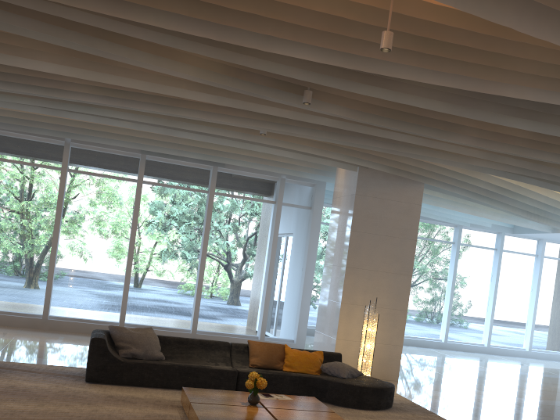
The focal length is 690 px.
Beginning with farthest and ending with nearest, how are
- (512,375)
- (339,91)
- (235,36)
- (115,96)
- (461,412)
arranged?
(512,375) → (461,412) → (115,96) → (339,91) → (235,36)

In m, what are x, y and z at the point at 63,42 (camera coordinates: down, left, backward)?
(-1.52, 1.98, -6.65)

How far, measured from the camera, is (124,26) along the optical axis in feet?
19.7

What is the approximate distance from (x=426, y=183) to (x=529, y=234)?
27.0ft

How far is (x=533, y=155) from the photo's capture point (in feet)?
28.2

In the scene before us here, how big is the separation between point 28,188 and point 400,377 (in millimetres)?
7713

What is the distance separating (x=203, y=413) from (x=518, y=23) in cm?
446

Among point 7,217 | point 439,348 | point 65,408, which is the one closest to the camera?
point 65,408

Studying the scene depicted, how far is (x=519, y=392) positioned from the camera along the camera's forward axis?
12.4 meters

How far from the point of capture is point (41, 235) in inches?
519

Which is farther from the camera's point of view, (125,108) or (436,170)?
(436,170)

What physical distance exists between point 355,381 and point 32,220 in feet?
23.5

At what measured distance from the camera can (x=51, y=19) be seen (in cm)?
631

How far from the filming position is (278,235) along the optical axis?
14021mm

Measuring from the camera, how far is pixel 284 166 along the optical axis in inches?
523

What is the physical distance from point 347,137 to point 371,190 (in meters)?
2.78

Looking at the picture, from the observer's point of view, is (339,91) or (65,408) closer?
(65,408)

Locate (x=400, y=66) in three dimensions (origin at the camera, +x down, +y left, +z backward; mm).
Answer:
(-1233, -1037, -6071)

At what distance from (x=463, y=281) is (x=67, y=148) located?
11.5 metres

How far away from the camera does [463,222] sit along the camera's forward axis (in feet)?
62.8

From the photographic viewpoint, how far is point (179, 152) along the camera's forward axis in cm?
1298

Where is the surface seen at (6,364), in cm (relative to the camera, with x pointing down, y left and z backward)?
(202, 357, -909)
